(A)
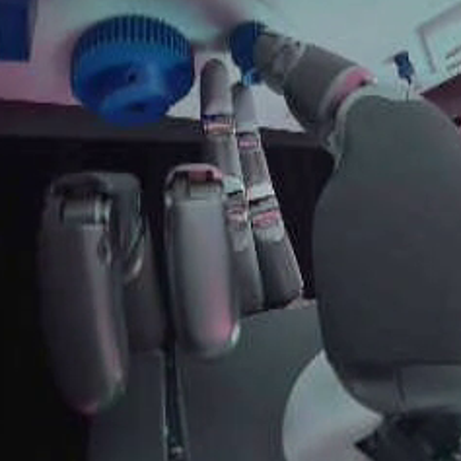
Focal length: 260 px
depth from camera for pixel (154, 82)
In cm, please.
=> 11
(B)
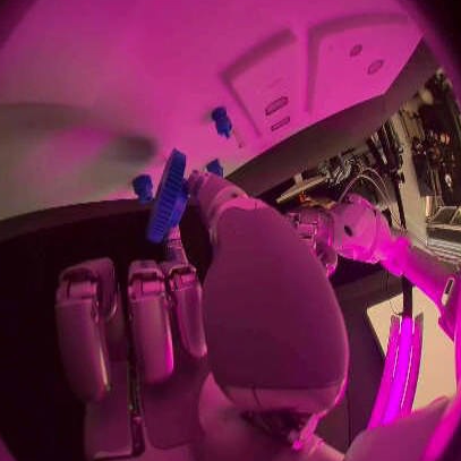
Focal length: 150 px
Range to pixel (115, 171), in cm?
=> 12
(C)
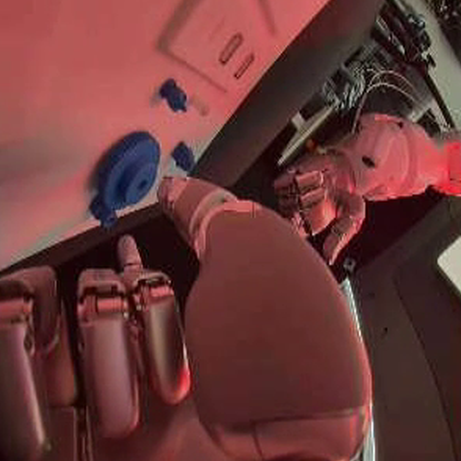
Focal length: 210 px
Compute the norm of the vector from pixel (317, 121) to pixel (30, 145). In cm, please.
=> 164
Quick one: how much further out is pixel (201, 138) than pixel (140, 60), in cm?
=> 15
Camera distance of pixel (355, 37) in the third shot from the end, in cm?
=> 13
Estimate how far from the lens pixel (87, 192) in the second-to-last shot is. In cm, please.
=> 11
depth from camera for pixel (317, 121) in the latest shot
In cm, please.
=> 141
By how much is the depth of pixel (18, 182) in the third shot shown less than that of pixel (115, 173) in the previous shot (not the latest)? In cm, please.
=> 4
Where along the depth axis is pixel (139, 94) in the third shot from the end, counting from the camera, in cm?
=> 11
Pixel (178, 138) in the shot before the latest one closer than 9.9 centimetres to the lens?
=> no
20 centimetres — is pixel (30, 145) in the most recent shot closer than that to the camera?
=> yes
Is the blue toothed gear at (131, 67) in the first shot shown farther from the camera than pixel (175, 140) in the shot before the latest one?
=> no
